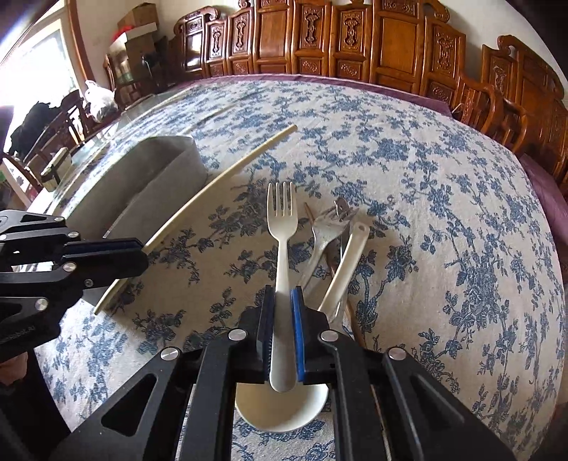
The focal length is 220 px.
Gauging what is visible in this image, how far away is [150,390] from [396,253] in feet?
0.616

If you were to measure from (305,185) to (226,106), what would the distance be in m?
0.325

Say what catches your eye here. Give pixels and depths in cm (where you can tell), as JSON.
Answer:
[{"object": "cream plastic fork", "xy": [282, 227], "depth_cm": 16.9}, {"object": "white ladle spoon", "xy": [341, 270], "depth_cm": 13.9}, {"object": "metal fork", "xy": [328, 227], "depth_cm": 17.0}, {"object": "tray", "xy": [160, 184], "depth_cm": 17.9}, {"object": "chopstick", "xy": [227, 174]}]

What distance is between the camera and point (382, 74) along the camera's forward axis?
0.770 metres

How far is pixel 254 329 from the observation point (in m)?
0.084

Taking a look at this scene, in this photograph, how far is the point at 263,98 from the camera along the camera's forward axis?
41.2 centimetres

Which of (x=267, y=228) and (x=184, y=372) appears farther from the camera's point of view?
(x=267, y=228)

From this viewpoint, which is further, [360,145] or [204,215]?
[360,145]

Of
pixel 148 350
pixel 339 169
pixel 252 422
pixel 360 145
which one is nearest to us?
pixel 252 422

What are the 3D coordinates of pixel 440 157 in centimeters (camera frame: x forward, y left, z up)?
(24.9, -23.6, 12.3)

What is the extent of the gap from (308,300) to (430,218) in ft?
0.497

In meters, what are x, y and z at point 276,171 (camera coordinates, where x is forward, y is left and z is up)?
(0.242, 0.008, 0.078)

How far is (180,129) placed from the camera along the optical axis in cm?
36.3

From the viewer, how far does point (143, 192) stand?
0.163 metres

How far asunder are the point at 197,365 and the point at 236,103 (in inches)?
19.29

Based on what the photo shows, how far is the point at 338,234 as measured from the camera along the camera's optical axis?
165mm

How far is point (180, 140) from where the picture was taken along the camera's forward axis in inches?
8.88

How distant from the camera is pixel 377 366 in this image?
0.064m
